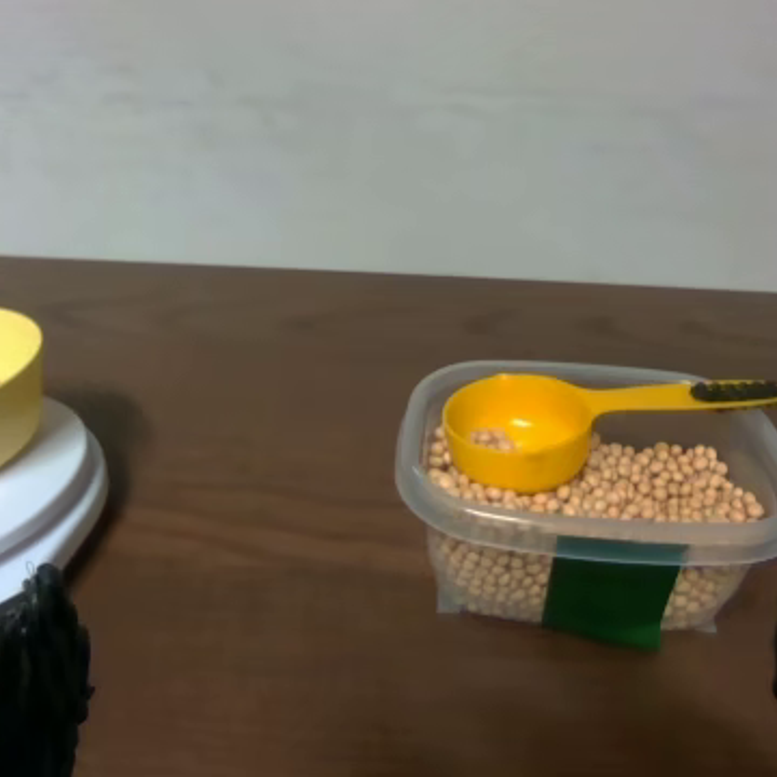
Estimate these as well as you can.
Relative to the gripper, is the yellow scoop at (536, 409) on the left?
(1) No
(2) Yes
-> (1)
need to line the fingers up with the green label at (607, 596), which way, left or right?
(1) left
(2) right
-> (2)
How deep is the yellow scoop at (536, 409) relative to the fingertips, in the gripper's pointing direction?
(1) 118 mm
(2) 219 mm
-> (2)
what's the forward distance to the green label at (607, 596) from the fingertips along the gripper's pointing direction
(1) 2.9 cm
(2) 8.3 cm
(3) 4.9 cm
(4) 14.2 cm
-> (4)
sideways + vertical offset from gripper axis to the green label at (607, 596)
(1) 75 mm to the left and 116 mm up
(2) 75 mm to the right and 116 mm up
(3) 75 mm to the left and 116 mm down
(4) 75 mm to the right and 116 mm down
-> (4)
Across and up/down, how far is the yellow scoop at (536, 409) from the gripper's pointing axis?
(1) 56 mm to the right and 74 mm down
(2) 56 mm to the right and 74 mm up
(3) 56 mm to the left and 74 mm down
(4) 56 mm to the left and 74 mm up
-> (1)
